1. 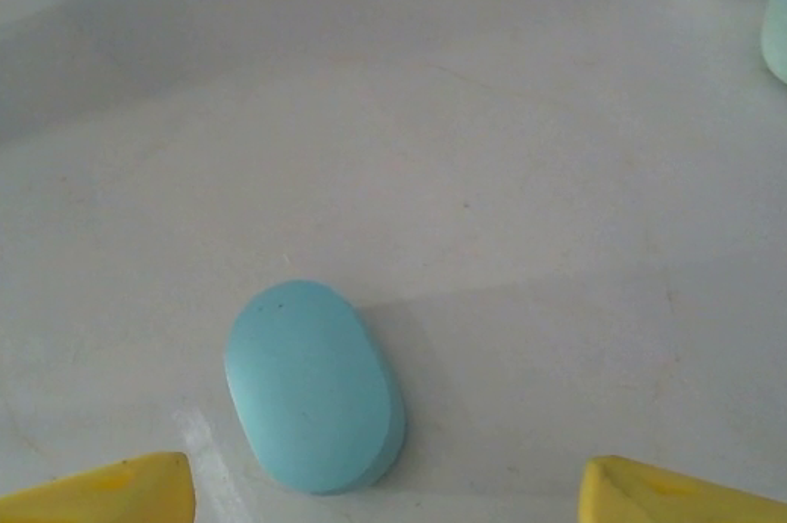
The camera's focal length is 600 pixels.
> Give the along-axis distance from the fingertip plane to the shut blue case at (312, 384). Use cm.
Around 5.5 cm to go.
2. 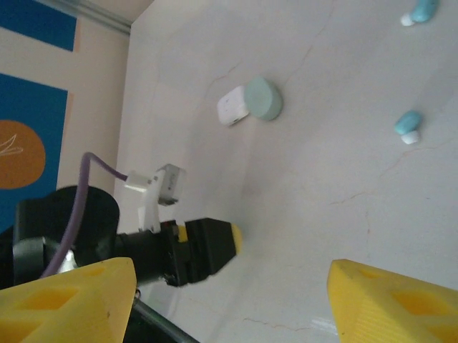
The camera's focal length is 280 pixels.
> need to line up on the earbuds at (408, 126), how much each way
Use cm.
Adjust 14.7 cm to the right and 0.1 cm up.
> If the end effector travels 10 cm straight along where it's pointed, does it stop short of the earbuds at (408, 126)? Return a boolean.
True
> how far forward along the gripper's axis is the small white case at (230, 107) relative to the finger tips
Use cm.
I'd say 32.3 cm.
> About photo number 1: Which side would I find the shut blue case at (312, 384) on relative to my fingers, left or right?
Left, I think.
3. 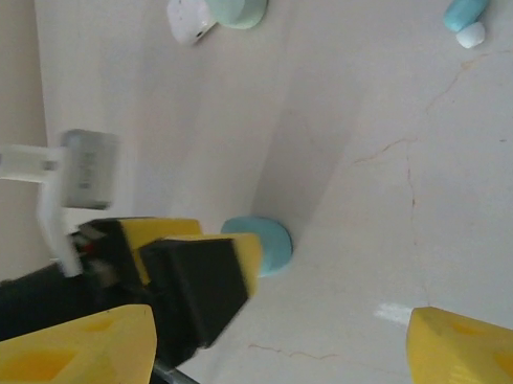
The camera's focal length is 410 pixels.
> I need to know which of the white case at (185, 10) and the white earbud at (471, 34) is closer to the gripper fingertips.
It's the white earbud that's closer.
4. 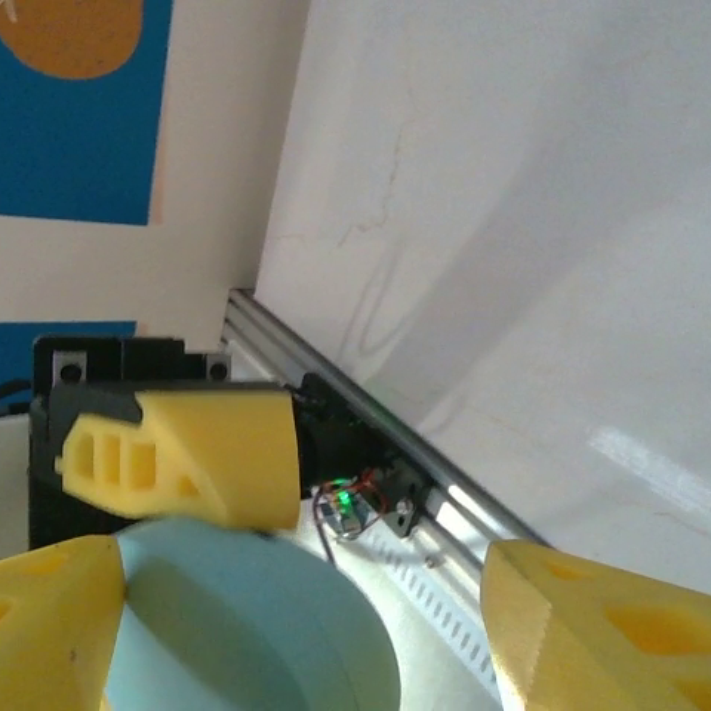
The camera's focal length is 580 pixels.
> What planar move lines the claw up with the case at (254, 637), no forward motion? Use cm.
Move 0.7 cm to the left and 0.1 cm down.
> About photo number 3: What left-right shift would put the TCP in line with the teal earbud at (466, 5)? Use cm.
About 8.5 cm to the right.
